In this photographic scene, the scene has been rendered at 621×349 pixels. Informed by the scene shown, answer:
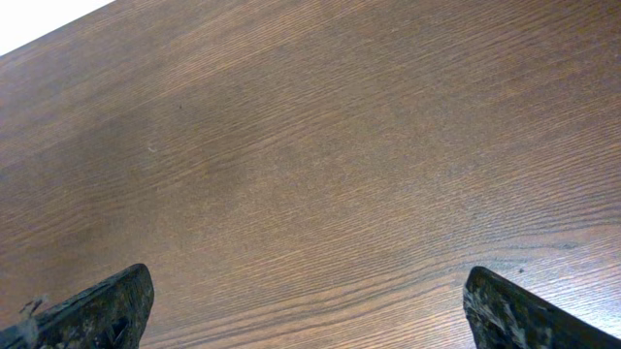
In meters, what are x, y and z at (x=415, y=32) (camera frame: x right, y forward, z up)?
(0.104, 0.303, 0.136)

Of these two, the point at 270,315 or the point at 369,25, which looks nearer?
the point at 270,315

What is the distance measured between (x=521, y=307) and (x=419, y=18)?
301 mm

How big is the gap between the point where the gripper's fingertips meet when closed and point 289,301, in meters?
0.207

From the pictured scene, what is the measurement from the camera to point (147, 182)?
1.080ft

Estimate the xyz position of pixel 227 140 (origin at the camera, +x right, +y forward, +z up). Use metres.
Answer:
(-0.082, 0.320, 0.034)

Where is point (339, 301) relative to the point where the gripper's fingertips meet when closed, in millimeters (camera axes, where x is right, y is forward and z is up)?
(28, 182, -78)

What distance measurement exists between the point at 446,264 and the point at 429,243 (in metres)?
0.021

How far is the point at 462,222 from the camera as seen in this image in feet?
0.882

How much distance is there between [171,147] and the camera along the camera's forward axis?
0.331 m

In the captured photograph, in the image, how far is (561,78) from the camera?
0.273 m

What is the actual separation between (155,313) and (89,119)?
0.228 metres

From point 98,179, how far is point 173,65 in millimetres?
150

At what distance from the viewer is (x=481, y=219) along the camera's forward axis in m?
0.266

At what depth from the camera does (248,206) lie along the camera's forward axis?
12.01 inches

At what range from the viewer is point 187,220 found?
0.314 metres

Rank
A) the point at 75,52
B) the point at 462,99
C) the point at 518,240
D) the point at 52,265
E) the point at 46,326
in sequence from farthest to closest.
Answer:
the point at 75,52 > the point at 52,265 > the point at 462,99 > the point at 518,240 > the point at 46,326

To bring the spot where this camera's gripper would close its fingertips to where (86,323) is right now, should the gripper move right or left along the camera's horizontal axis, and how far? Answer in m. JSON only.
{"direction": "left", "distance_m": 0.048}

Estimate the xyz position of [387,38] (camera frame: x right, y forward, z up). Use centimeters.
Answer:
(7.8, 30.7, 13.2)

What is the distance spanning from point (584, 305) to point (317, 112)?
270 mm

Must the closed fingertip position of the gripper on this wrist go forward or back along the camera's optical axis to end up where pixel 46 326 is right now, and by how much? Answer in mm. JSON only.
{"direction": "back", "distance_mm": 35}

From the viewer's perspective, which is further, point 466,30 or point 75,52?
point 75,52

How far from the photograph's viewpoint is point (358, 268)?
278 millimetres

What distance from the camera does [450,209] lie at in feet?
0.893

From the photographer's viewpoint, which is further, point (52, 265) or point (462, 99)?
point (52, 265)

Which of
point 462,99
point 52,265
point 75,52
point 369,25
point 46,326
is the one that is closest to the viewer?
point 46,326

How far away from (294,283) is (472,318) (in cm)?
21.1
